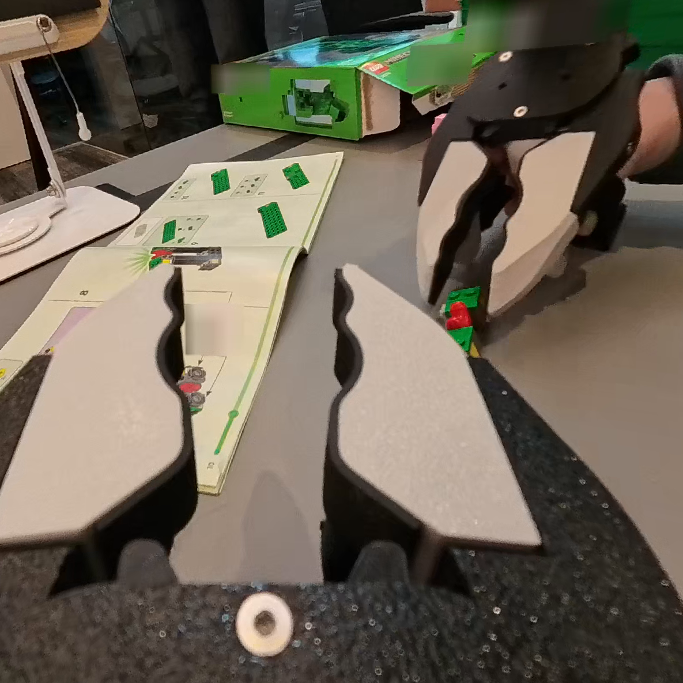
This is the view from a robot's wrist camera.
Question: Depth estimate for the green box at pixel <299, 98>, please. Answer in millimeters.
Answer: It's 524 mm away.

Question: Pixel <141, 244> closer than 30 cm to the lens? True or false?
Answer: false

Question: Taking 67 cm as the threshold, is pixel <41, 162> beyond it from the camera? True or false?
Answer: true

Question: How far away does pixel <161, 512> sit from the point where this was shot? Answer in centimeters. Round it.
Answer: It's about 7 cm away.

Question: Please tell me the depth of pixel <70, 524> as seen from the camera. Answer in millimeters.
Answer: 60 mm from the camera.

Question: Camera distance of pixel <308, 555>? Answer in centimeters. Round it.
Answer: Its depth is about 17 cm.

